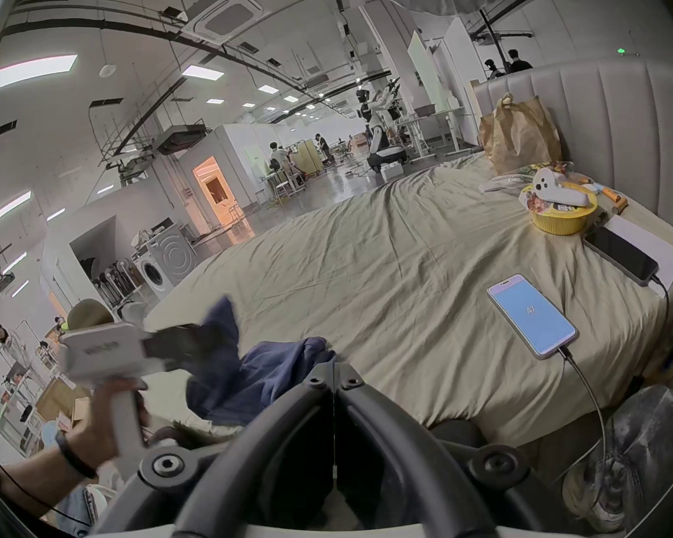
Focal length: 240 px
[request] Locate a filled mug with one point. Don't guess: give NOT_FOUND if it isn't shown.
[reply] NOT_FOUND
[request] Is the spot at 146,198 nearer the camera than the lit phone, or is it the reverse? Don't guess: give NOT_FOUND if it isn't shown.
[reply] The lit phone
[request] Compare the depth of the spot at 350,318 and the spot at 470,147. Which is farther?
[reply] The spot at 470,147
[request] How much distance separates the camera from the spot at 262,74? No need to be exact.
[reply] Approx. 18ft
